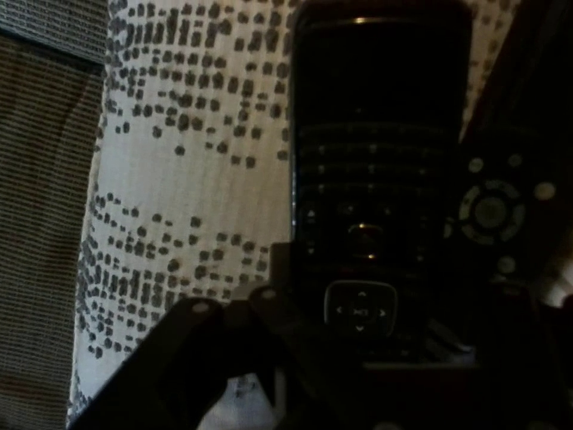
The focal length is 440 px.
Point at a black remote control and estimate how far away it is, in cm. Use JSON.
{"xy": [381, 52], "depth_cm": 13.1}
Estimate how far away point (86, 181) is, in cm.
38.7
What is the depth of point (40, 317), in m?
0.416
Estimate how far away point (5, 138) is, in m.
0.374
